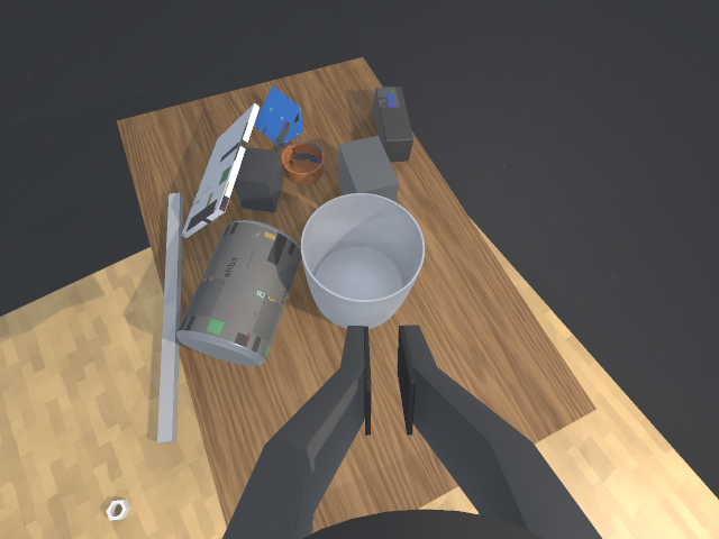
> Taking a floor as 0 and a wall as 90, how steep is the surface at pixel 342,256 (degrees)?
1
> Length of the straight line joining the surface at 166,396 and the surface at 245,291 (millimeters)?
117
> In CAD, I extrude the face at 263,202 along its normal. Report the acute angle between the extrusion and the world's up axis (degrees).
90
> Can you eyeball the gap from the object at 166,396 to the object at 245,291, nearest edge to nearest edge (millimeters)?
19
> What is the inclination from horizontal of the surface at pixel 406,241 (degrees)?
88
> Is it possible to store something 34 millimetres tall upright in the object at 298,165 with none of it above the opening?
no
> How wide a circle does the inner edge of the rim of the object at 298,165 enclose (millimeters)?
43
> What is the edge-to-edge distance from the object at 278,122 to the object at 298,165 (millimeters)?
21
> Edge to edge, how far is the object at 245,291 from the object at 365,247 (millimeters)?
8
